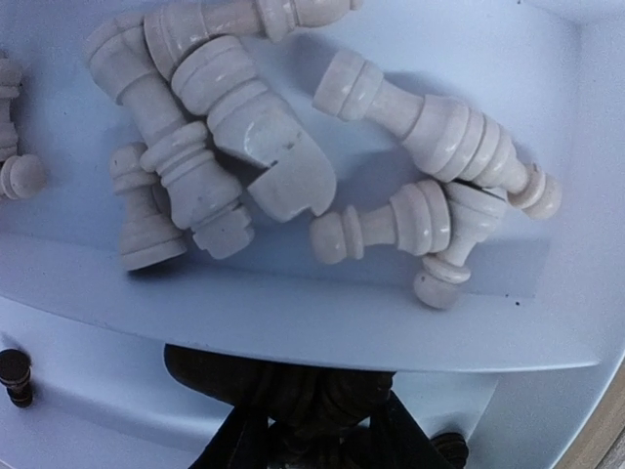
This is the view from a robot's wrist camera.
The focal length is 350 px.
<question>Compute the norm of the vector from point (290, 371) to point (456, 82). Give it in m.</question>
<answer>The distance is about 0.075 m.</answer>
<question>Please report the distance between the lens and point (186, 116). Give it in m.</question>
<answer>It's roughly 0.063 m from the lens.</answer>
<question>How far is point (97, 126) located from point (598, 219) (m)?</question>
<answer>0.126 m</answer>
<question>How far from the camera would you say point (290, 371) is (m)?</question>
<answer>0.073 m or so.</answer>
